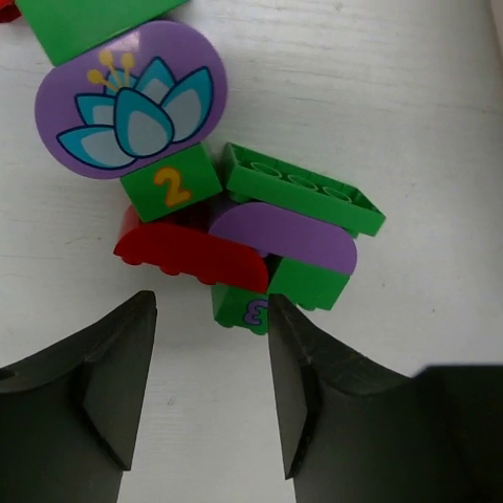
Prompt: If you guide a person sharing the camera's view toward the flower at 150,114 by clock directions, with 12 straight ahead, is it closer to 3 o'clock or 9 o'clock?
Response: 9 o'clock

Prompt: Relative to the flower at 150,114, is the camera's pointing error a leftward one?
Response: no

